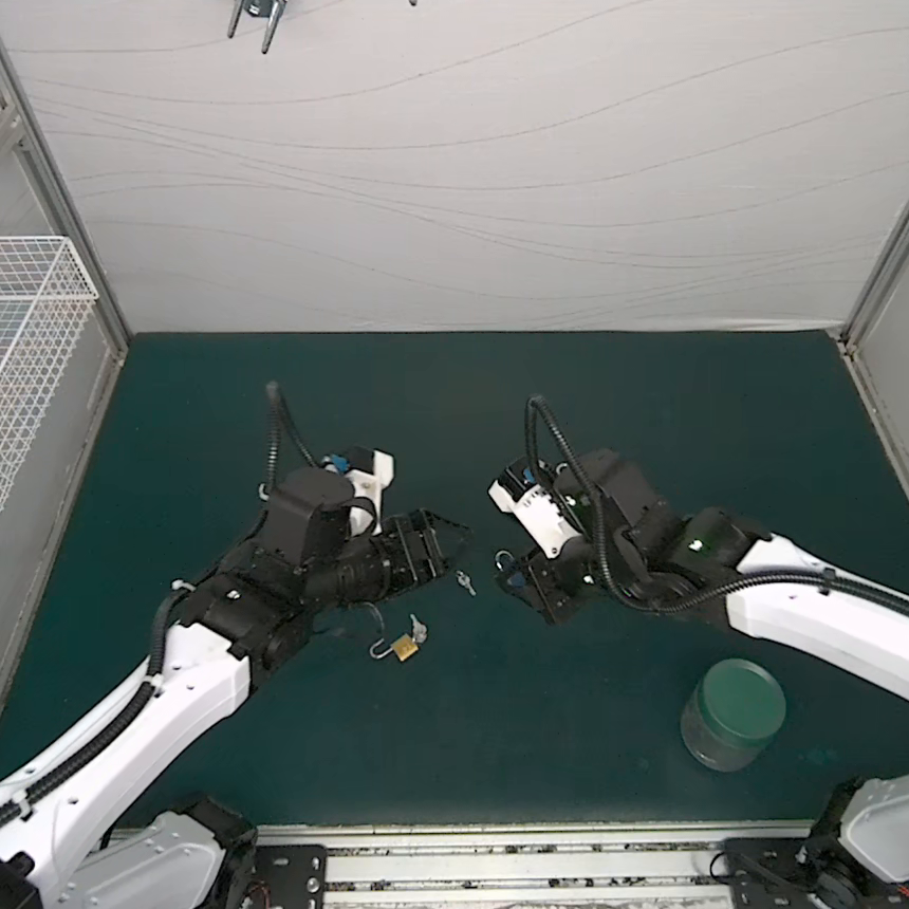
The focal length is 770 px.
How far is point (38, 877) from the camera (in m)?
0.410
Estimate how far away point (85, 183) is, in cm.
105.5
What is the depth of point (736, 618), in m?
0.562
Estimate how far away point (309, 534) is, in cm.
59.8
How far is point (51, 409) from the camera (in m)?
0.733
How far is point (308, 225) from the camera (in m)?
1.112
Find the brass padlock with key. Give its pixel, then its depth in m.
(404, 647), 0.904 m
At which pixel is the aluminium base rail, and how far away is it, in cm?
(616, 883), 76.8 cm
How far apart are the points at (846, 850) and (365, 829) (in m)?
0.451
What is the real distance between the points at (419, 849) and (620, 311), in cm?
82.5
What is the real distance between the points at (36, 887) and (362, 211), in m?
0.879
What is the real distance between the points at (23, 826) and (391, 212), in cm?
86.0
